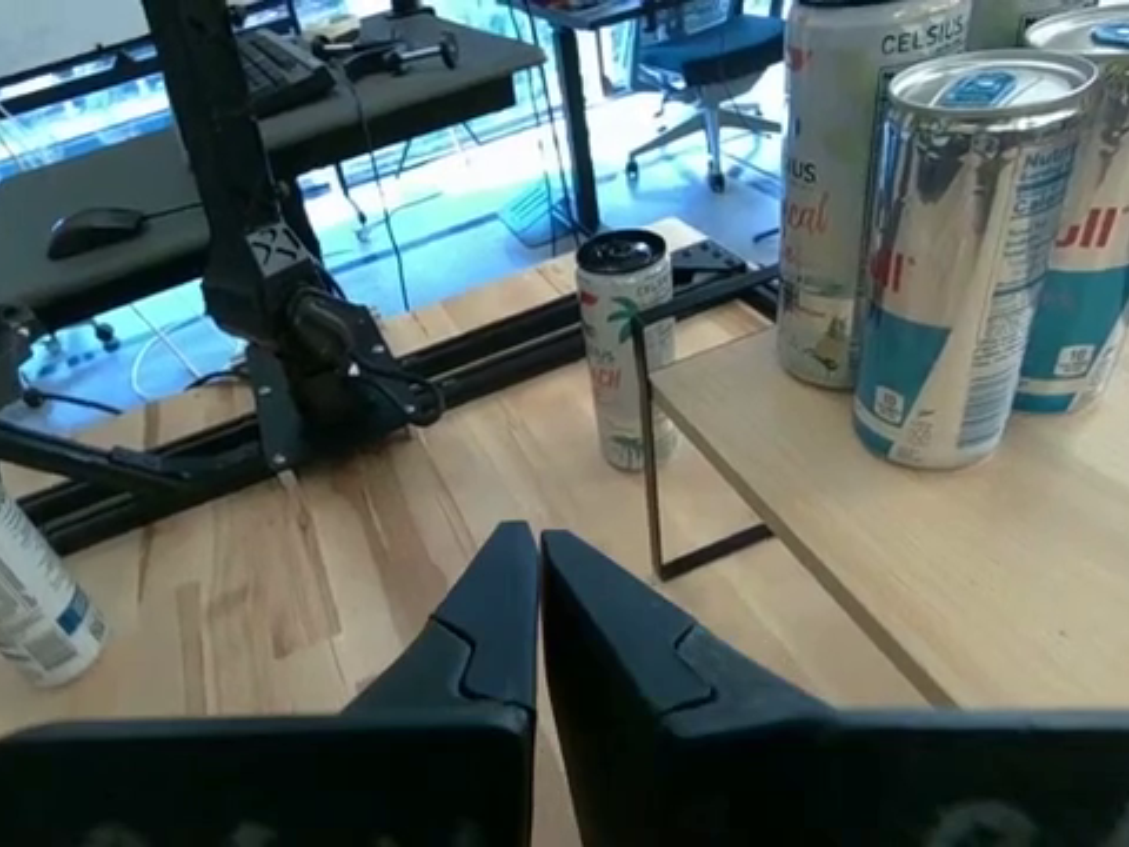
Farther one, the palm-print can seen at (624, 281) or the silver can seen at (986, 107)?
the palm-print can
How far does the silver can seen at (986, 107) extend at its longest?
14.0cm
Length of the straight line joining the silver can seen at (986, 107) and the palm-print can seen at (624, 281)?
23.5cm
